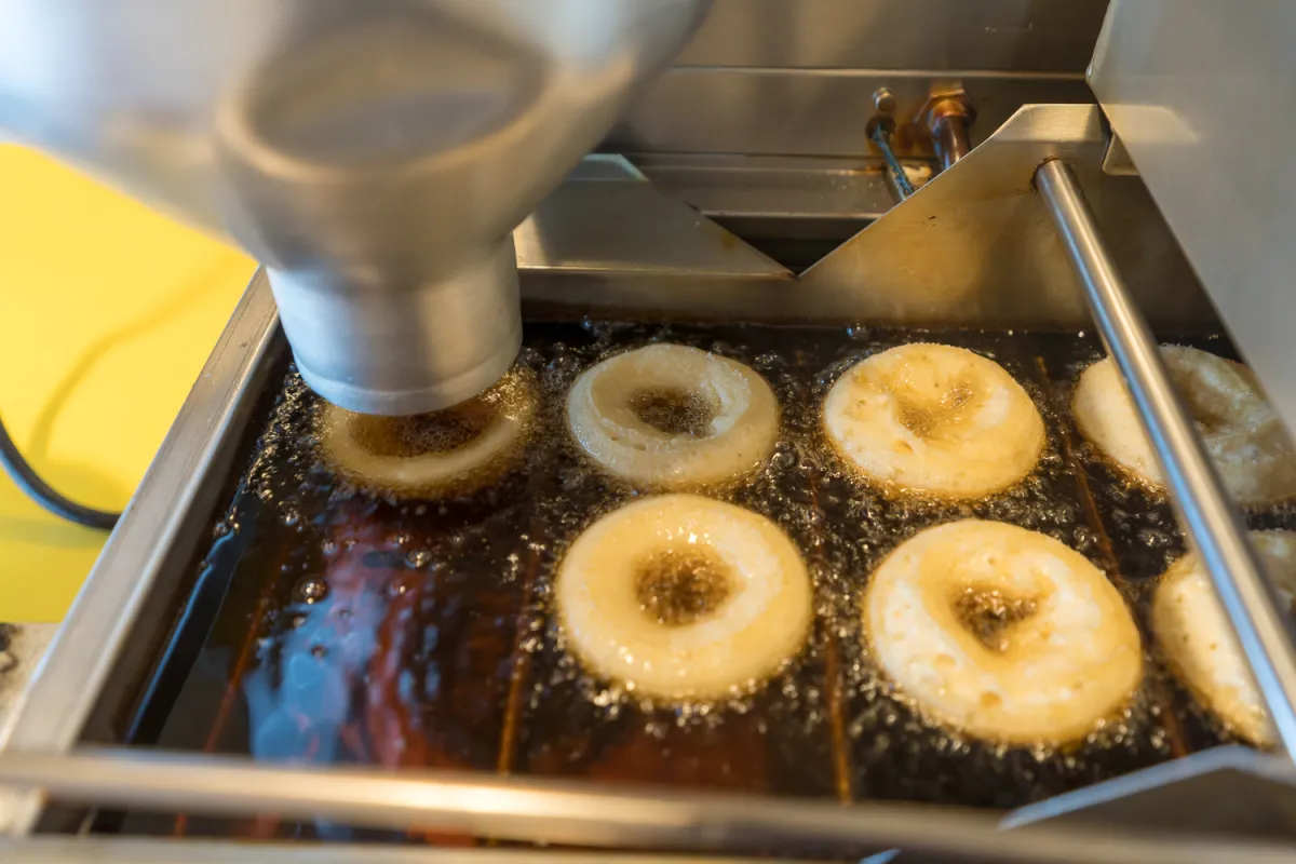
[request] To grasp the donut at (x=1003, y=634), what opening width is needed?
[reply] 8.3 cm
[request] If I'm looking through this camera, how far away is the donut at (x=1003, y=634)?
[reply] 37.4 cm
